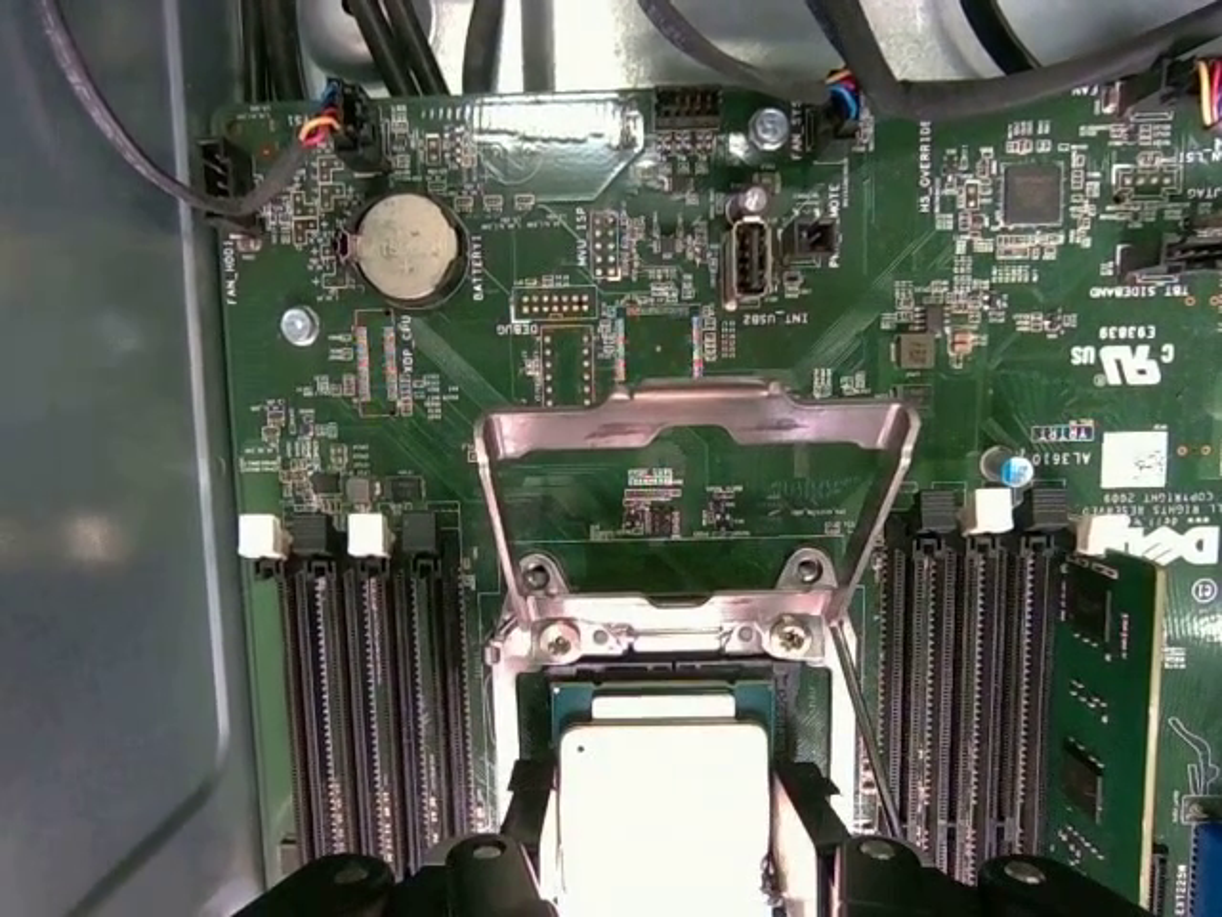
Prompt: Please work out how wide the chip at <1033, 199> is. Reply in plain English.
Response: A gripper closing on the chip at <1033, 199> needs an opening of about 1.2 centimeters.

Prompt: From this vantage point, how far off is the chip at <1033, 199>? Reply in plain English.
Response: In this image, the depth of the chip at <1033, 199> is roughly 14.8 centimeters.

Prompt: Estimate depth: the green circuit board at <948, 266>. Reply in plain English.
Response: The camera is separated from the green circuit board at <948, 266> by 15.0 centimeters.

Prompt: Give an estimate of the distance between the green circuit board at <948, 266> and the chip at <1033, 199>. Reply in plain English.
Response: A straight line from the green circuit board at <948, 266> to the chip at <1033, 199> would be 2.1 centimeters long.

